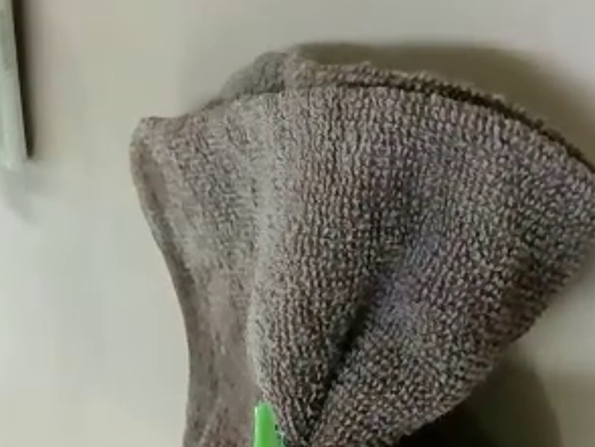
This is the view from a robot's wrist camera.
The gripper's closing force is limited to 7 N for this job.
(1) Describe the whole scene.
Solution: A grayish-brown, textured terry cloth is bunched up and fans out against a pale, plain surface. A green tip pokes in at the bottom edge, and part of a narrow, light-colored object shows at the upper left. Soft shadows fall around the fabric.
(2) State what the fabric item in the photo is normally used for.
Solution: It is normally used for wiping or drying things.
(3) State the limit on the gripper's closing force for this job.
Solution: The gripper's closing force is limited to 7 N.
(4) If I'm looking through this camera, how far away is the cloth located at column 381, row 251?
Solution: ~5.1 inches
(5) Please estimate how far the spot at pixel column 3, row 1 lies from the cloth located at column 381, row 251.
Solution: ~7.8 inches
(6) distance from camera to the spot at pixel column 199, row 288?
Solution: ~7.7 inches
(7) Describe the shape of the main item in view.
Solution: It spreads out like a fan, with a wide curved top edge narrowing toward the bottom.
